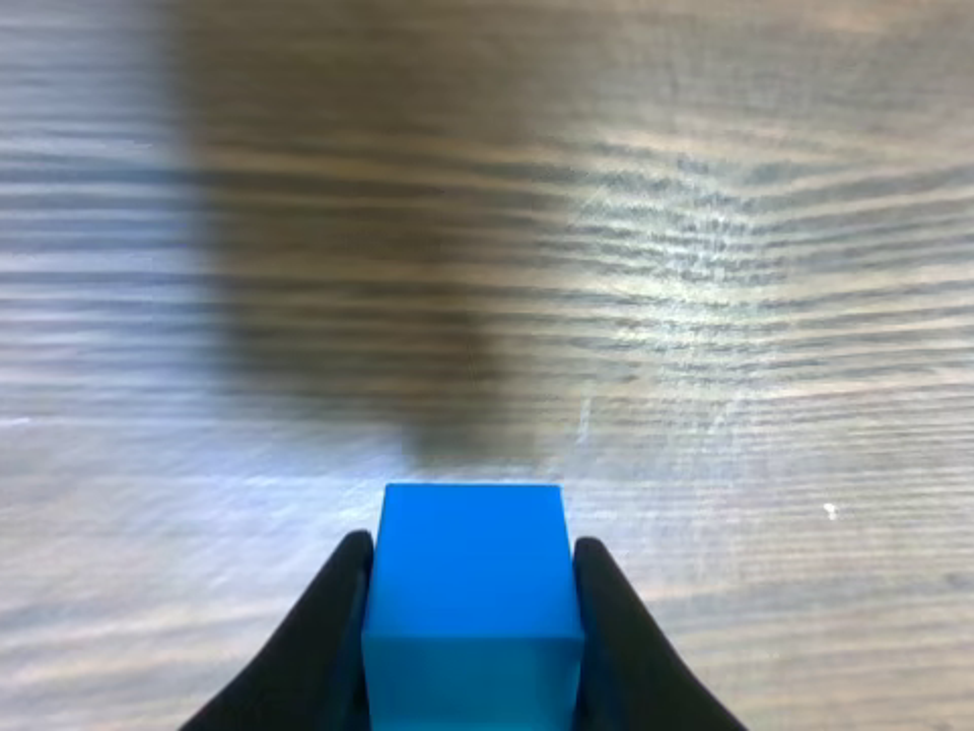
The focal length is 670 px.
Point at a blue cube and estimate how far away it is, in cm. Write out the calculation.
Location: (473, 632)
Opposite edges: (368, 608), (577, 608)
Size in pixels = 577 - 368 = 209 px
Physical size ~ 2.5 cm
Distance from the camera = focal length * physical size / size in pixels = 670 * 2.5 / 209 = 8.0 cm
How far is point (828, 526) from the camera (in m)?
0.14
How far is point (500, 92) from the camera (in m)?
0.09
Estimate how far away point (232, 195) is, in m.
0.10
